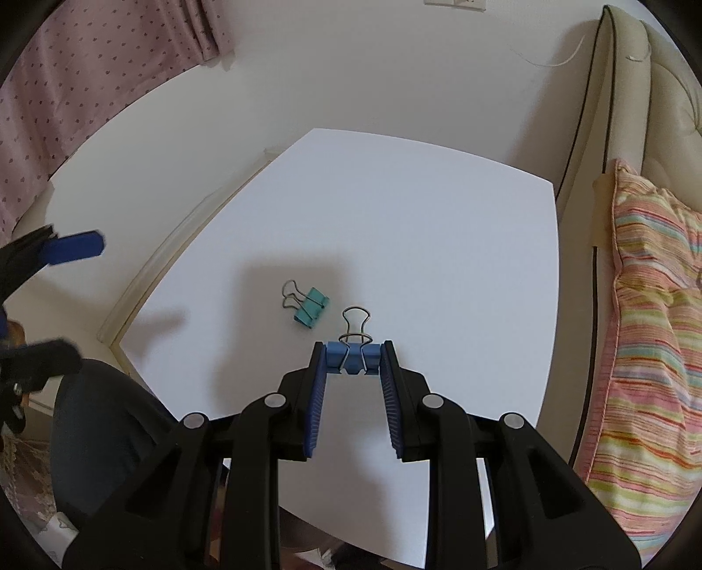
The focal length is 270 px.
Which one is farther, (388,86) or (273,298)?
(388,86)

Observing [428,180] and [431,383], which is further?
[428,180]

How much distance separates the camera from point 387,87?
0.70 m

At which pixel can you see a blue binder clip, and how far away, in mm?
(353, 358), 117 mm

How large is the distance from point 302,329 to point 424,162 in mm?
228

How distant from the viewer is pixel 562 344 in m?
0.41

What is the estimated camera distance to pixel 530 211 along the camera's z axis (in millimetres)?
223

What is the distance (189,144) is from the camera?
0.84 metres

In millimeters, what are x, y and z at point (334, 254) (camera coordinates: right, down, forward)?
(-13, -25, 220)

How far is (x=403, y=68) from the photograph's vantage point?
618 mm

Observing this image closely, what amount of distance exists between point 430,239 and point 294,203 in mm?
140

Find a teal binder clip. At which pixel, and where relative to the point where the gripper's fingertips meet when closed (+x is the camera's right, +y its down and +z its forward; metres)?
(312, 306), offset (-0.029, -0.021, 0.064)

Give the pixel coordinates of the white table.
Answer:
(439,246)

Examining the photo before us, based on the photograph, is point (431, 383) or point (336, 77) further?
point (336, 77)

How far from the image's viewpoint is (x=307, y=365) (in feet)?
0.57

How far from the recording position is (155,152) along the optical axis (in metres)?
0.73

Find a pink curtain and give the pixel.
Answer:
[88,66]

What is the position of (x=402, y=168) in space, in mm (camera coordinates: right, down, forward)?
(57, -129, 276)

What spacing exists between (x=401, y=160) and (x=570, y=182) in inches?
24.89

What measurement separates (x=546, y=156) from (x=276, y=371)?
2.962 ft

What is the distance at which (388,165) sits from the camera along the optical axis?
0.923 feet
